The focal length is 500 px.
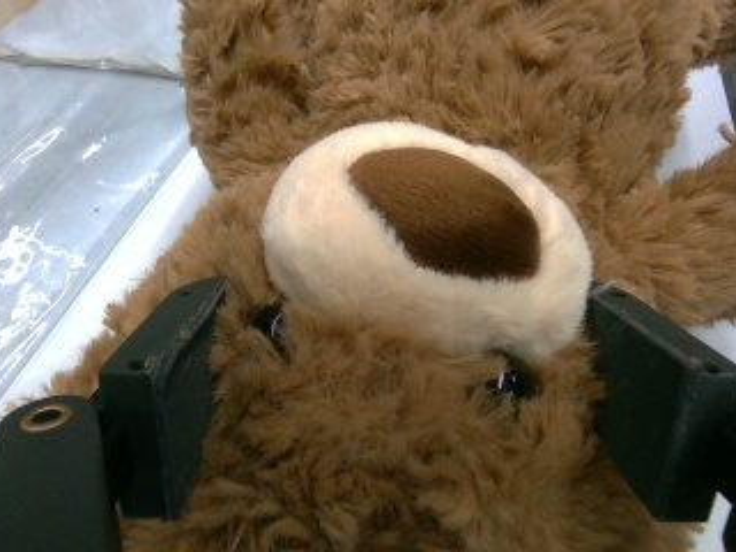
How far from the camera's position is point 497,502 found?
81 mm

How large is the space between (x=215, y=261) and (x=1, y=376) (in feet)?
0.549

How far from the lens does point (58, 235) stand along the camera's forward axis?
246 mm

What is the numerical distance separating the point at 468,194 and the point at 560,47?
0.074 m

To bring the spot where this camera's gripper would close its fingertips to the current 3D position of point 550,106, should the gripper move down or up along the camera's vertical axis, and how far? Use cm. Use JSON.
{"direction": "up", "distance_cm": 5.3}

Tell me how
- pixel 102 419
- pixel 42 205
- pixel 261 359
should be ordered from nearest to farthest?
pixel 102 419 < pixel 261 359 < pixel 42 205

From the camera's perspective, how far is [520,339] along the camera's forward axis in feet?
0.280

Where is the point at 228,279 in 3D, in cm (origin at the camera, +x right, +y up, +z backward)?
(-2.7, -0.1, -9.5)

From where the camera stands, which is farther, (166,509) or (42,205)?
(42,205)

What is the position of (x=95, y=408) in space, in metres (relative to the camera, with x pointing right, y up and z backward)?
(-0.036, -0.017, -0.064)

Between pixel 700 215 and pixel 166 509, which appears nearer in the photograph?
pixel 166 509

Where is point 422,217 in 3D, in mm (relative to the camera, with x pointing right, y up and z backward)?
(9, 10, -87)

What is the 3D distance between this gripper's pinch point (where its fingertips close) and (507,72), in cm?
7.7

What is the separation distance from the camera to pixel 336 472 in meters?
0.080

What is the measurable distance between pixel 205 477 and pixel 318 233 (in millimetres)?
45

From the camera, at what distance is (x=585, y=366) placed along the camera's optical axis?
8.9 centimetres

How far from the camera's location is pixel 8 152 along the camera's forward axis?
0.287 meters

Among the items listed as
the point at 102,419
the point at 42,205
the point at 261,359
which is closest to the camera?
the point at 102,419

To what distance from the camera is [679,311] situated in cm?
11.9

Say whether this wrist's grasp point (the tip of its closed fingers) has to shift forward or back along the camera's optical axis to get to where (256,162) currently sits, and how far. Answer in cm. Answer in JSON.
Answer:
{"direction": "forward", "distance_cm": 5.4}

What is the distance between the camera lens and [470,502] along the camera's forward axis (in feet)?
0.261

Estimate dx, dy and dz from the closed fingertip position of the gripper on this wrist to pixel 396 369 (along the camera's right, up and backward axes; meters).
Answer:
(-0.001, -0.008, 0.031)

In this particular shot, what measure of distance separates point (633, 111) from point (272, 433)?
0.417 feet

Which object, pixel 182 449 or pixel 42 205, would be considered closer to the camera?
pixel 182 449

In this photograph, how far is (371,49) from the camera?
6.10 inches

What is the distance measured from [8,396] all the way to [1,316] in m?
0.044

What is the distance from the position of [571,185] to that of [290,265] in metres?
0.083
